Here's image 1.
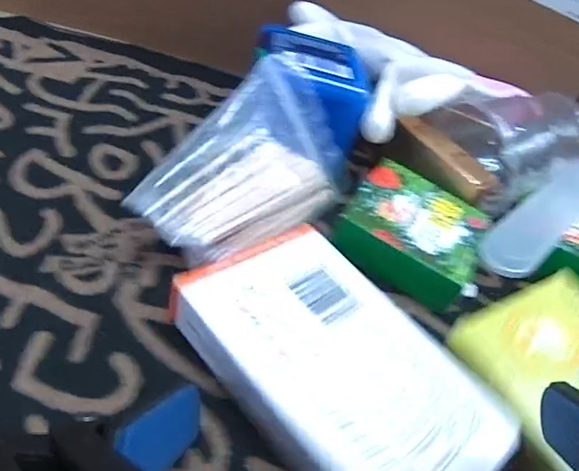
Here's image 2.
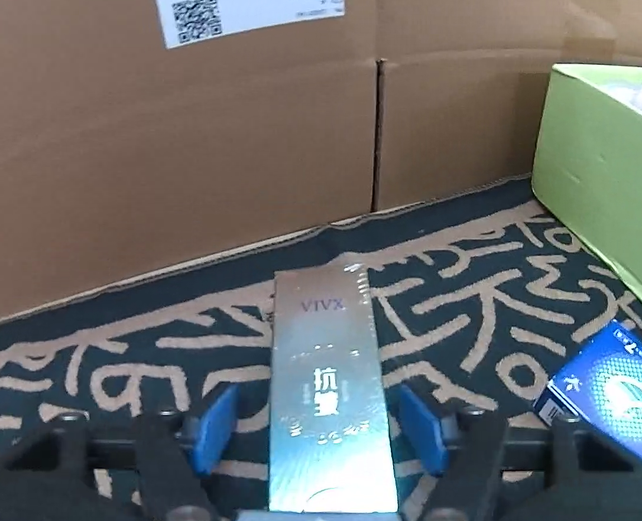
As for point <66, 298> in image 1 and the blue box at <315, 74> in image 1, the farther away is the blue box at <315, 74> in image 1.
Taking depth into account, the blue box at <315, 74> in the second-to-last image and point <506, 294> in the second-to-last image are 13.8 cm apart.
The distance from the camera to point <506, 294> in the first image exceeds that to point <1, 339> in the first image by 9.1 cm.
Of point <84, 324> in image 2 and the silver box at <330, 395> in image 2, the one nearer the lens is the silver box at <330, 395> in image 2.
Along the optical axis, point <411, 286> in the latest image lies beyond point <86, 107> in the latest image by 4.7 cm.
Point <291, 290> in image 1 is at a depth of 16.9 cm.
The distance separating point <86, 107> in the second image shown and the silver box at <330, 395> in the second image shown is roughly 15.0 cm.
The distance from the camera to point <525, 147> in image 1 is 25.3 cm.
